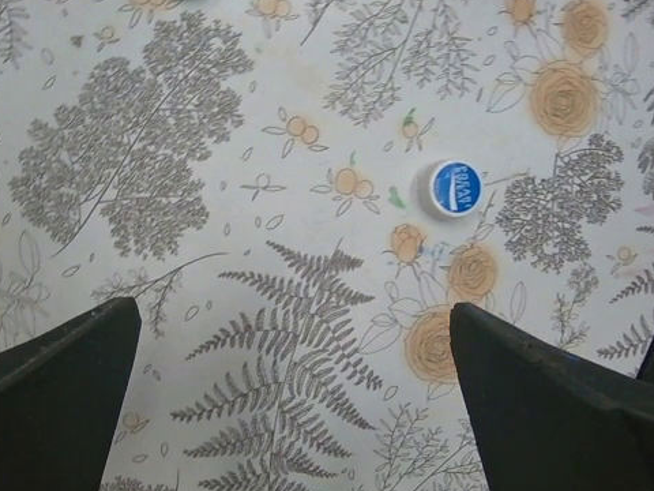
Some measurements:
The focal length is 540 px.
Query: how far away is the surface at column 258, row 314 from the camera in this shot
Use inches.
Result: about 10.3 inches
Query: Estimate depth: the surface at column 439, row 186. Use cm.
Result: about 26.4 centimetres
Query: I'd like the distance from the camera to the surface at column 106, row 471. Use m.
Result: about 0.248 metres
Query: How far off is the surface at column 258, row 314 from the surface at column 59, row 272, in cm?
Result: about 9.6 centimetres
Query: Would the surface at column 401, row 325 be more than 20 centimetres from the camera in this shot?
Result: yes
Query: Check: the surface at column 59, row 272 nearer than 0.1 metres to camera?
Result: no
